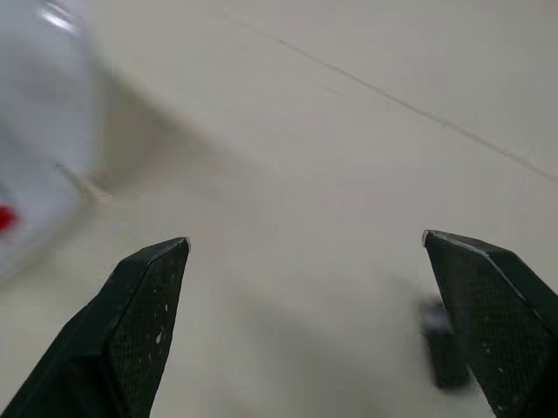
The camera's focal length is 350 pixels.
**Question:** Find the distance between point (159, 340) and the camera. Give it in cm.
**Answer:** 7.6 cm

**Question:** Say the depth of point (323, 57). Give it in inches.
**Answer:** 11.0 in

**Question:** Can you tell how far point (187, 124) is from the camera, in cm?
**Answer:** 23.5 cm

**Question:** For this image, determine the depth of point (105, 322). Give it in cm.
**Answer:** 5.9 cm

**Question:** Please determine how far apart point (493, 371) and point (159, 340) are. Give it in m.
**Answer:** 0.071 m

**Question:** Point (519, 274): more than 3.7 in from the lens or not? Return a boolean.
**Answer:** false

